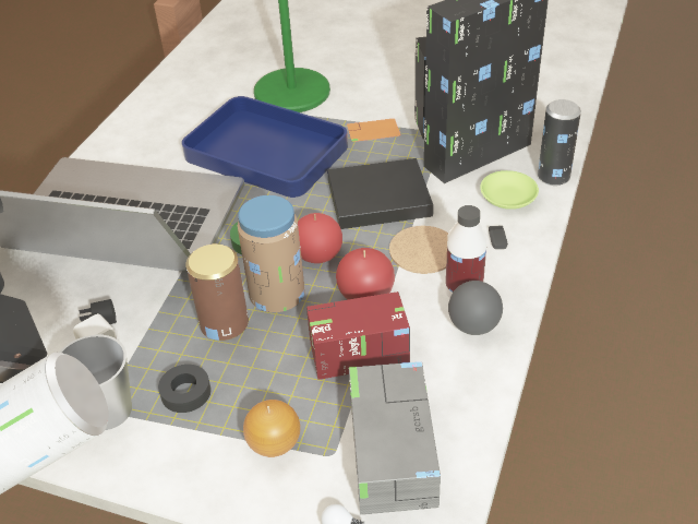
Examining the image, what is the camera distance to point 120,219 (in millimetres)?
1148

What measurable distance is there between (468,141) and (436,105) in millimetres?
88

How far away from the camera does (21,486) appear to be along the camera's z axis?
1.835 meters

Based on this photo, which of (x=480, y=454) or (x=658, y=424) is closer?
(x=480, y=454)

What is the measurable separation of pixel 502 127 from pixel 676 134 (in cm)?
142.1

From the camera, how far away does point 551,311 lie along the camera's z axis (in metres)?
2.122

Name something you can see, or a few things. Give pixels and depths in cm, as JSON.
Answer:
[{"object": "jar", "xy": [271, 253], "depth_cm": 115.1}, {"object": "laptop", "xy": [115, 225], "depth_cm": 117.1}, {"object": "can", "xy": [217, 292], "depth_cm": 113.2}, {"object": "bottle", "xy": [466, 249], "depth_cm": 116.2}]

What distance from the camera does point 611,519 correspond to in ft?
5.619

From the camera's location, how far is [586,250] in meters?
2.273

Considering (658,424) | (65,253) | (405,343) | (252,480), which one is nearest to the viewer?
(252,480)

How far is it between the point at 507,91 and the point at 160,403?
706 mm

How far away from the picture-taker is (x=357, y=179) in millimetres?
1402

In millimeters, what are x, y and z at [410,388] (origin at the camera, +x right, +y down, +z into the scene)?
(73, 149, 1044)

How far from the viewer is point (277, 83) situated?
163.9cm

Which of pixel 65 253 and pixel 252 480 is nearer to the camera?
pixel 252 480

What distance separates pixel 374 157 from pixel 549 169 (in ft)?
0.955

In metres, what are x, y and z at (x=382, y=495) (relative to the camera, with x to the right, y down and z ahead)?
(0.037, 0.256, 0.972)

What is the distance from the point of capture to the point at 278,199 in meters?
1.171
